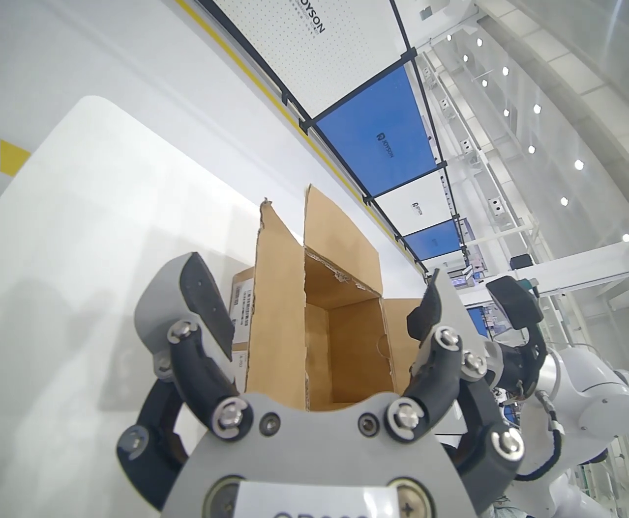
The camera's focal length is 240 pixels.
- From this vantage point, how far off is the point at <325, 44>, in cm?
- The depth is 177.5 centimetres.
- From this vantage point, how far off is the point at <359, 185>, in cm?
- The depth is 314.5 centimetres.
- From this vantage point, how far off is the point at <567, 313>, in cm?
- The depth is 490.7 centimetres.
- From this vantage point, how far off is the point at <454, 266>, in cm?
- The depth is 523.0 centimetres.
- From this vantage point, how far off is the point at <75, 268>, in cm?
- The depth is 25.3 centimetres.
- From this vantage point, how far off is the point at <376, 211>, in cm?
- The depth is 368.6 centimetres.
